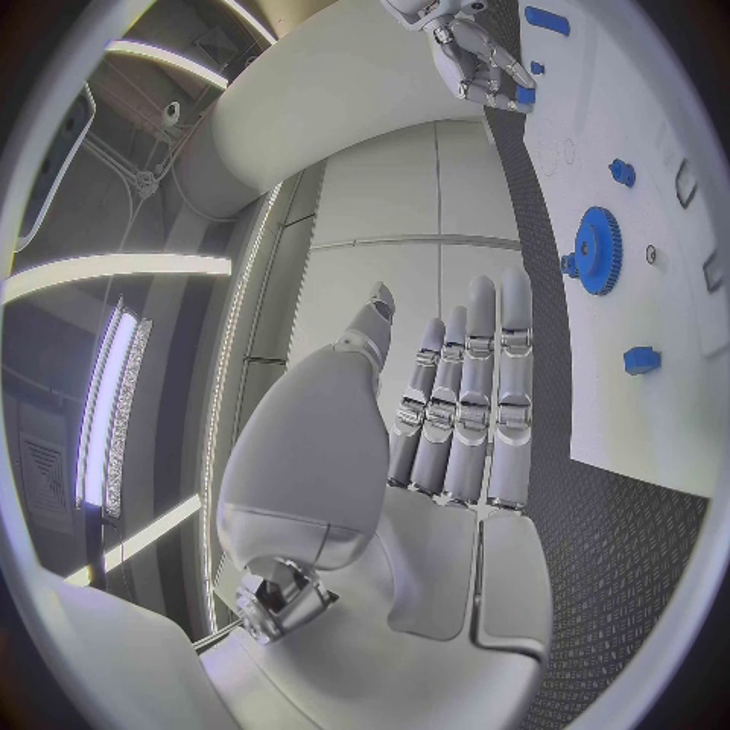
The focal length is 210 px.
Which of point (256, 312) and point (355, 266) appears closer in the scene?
point (355, 266)

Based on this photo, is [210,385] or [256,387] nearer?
[210,385]

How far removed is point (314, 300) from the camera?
1.19 meters

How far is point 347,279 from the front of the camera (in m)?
1.12

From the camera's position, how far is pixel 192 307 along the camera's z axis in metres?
1.36

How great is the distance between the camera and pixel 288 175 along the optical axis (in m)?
1.26

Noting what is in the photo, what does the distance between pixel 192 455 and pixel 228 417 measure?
1.364 ft

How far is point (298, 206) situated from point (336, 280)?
3.590 ft

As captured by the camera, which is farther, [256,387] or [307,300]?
[256,387]

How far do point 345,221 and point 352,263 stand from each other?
0.28 meters

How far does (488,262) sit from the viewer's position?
2.815ft

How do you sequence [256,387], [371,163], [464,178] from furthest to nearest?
[256,387], [371,163], [464,178]

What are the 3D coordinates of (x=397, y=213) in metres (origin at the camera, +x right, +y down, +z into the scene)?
(0.166, -0.719, 1.055)

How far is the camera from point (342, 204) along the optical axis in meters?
1.20

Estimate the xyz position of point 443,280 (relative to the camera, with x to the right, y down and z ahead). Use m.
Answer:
(0.362, -0.346, 0.930)

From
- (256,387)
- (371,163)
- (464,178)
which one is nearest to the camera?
(464,178)

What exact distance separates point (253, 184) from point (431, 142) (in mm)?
1350

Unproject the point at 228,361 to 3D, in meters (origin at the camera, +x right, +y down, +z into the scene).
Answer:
(-1.094, -0.051, 1.396)

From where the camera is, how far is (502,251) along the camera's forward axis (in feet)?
2.74

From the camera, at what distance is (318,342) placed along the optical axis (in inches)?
44.37

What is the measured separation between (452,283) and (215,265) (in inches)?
60.67

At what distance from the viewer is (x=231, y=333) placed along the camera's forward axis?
4.464ft

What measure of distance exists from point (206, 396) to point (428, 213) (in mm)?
1771
